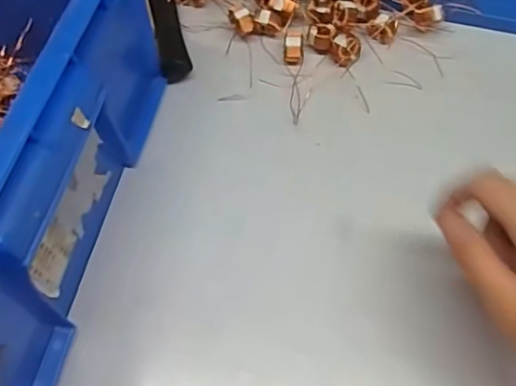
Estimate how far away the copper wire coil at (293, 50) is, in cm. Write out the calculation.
Edge pixels: (293, 30), (293, 66)
Real span ≈ 2.9 cm
Apparent span = 66 − 30 = 36 px
Focal length ≈ 530 px
Depth = focal length × real span ÷ apparent span = 530 × 2.9 ÷ 36 = 42.7 cm
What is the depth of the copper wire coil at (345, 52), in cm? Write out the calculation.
Edge pixels: (345, 32), (345, 67)
Real span ≈ 2.9 cm
Apparent span = 67 − 32 = 35 px
Depth = focal length × real span ÷ apparent span = 530 × 2.9 ÷ 35 = 43.9 cm
